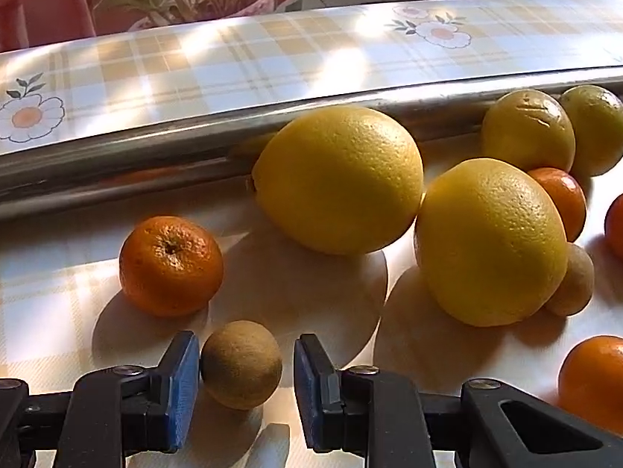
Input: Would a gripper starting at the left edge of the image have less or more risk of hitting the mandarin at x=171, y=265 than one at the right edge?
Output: more
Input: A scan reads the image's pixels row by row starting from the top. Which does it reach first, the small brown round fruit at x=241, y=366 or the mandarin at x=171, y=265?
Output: the mandarin
